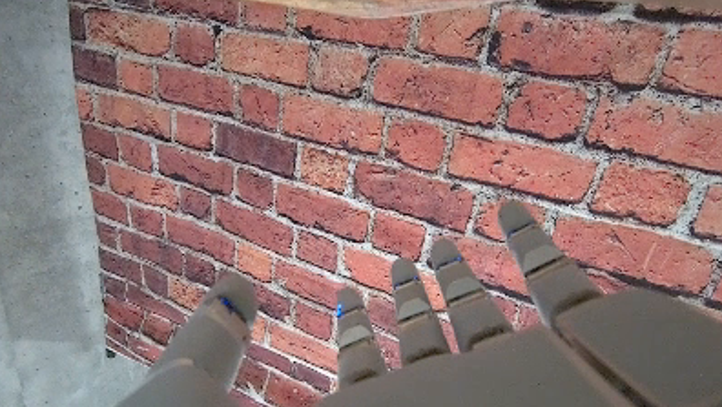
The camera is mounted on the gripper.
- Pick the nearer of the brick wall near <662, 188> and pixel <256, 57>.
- The brick wall near <662, 188>.
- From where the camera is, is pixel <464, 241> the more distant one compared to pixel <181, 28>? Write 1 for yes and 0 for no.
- 0
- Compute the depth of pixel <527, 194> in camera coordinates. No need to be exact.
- 55 centimetres.
